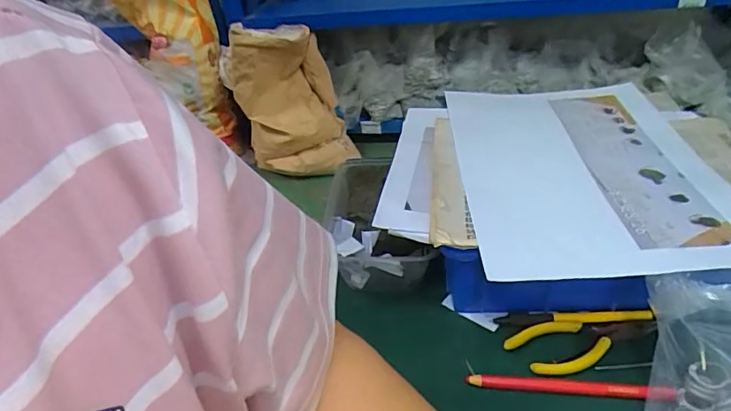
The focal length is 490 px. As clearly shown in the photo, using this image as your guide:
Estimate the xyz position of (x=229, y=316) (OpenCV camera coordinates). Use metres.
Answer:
(-0.047, 0.038, 0.170)

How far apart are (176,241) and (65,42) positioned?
67mm

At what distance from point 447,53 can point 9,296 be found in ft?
7.769

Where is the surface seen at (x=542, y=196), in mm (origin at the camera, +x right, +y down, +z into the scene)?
(150, -8, 422)

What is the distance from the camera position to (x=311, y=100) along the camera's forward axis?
7.500ft

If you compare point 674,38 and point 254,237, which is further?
point 674,38

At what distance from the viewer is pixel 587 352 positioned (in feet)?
1.298

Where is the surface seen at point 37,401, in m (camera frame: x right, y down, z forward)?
(-0.083, 0.049, 0.124)

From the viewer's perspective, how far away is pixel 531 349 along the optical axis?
1.335ft

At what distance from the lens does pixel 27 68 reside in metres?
0.133

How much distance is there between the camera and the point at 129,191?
0.493 feet

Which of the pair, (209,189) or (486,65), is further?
(486,65)

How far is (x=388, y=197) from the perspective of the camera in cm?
43.0

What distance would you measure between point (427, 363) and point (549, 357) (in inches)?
3.81

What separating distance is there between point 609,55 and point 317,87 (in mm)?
1234

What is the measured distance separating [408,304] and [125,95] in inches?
14.04

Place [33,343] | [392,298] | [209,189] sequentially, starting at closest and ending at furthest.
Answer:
[33,343], [209,189], [392,298]

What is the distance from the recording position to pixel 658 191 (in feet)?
1.343

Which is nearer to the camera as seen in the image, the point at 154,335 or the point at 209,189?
the point at 154,335

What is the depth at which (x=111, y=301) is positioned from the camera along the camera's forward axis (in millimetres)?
139

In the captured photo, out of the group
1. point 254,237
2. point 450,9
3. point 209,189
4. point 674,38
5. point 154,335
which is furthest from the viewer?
point 450,9

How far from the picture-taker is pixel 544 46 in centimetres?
208.4

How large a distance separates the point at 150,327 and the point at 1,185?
54 mm
